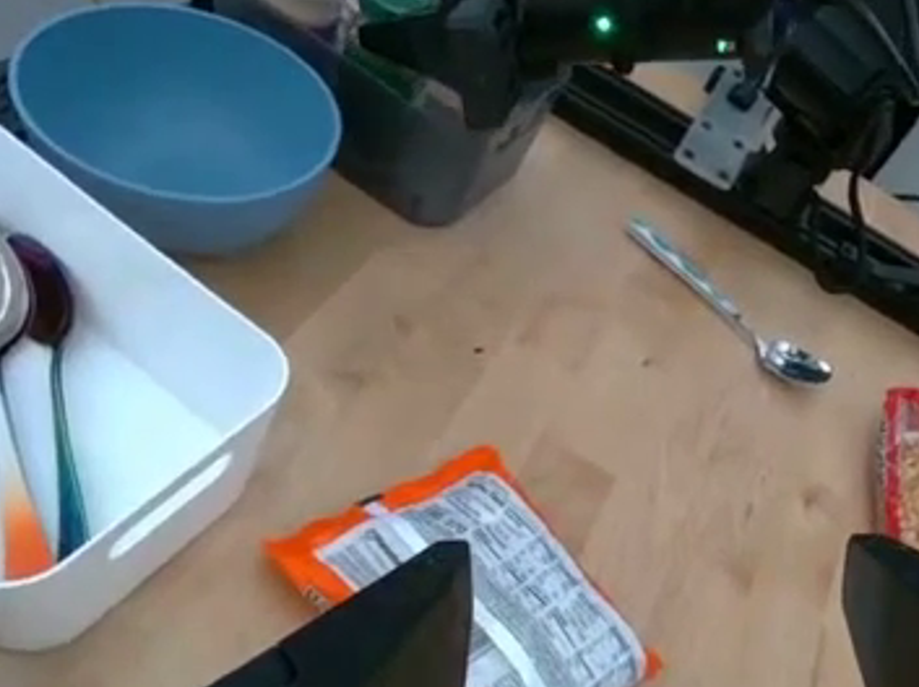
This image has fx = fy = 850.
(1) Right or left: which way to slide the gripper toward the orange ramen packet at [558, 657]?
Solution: left
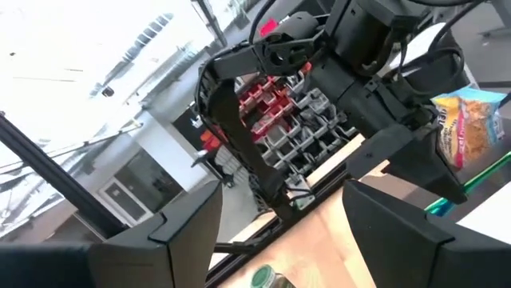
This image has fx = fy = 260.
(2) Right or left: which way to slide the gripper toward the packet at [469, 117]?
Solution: right
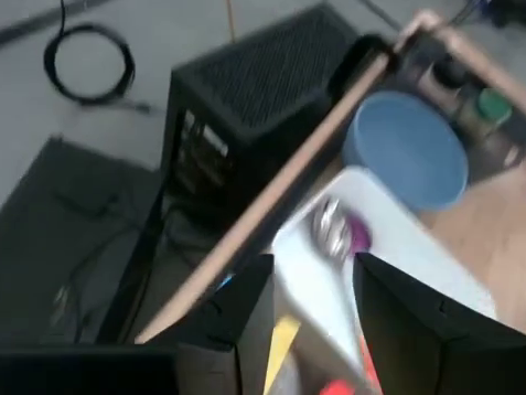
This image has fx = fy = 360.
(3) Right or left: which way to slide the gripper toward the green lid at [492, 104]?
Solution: right
